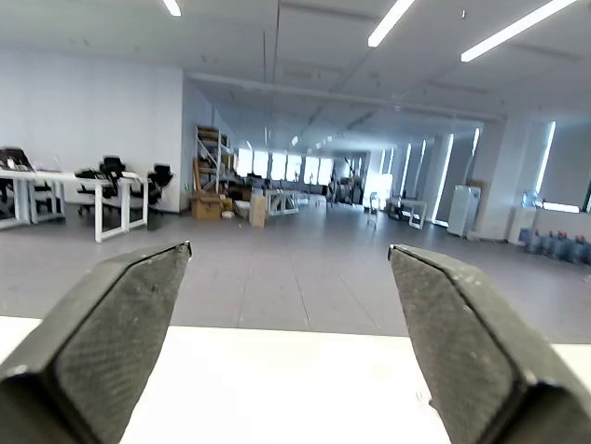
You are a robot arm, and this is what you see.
### distance from camera to the surface at 253,381? Tell me briefly.
The surface at 253,381 sits about 32.5 centimetres away.

### distance from camera to the surface at 357,374? Tell me briefly.
The surface at 357,374 sits about 35.8 centimetres away.

### distance from camera to the surface at 415,304? Tell me briefly.
The surface at 415,304 sits about 7.9 centimetres away.

